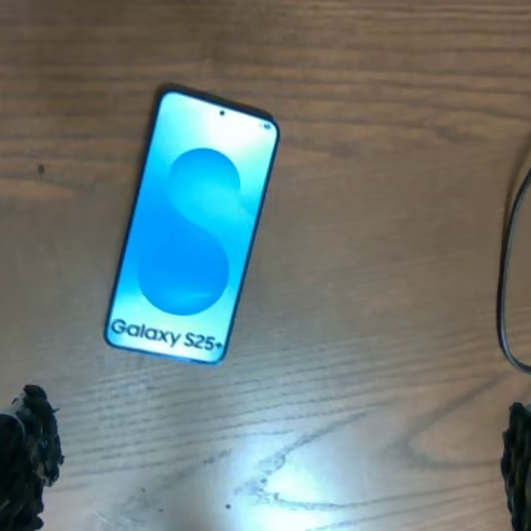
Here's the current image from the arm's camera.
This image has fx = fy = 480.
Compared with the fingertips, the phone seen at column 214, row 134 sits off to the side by 0.043 m left.
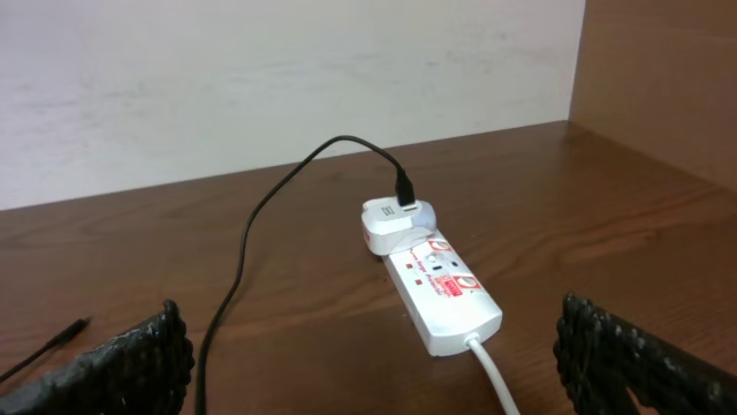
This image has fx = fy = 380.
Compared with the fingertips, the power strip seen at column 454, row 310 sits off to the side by 0.067 m right.
